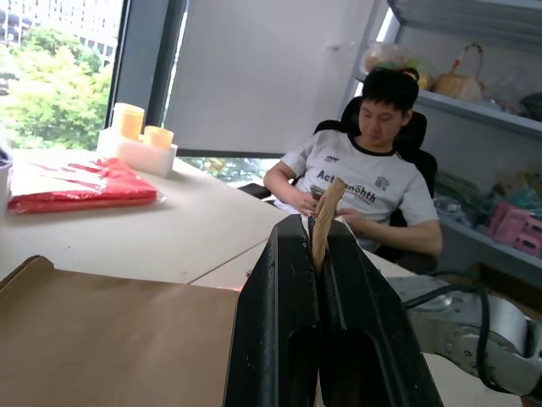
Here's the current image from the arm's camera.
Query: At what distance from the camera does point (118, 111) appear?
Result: 688 millimetres
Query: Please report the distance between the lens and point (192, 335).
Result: 310 millimetres
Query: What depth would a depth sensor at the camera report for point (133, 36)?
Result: 1038 millimetres
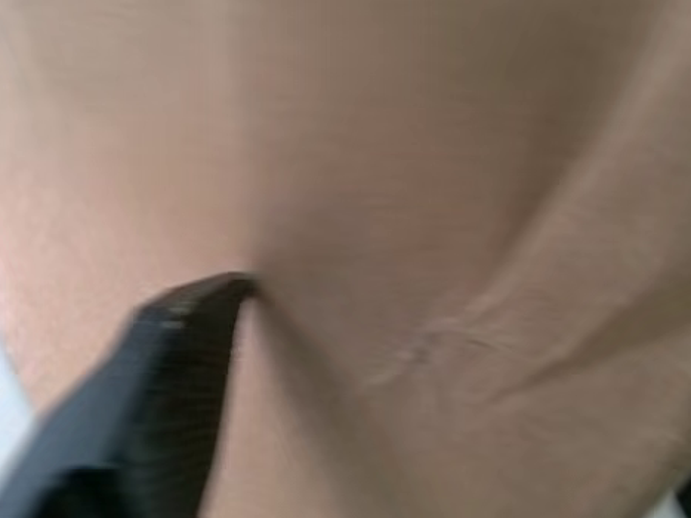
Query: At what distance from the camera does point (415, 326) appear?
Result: 74 millimetres
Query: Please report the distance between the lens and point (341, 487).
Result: 91 millimetres
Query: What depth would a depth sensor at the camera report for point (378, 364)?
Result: 80 millimetres
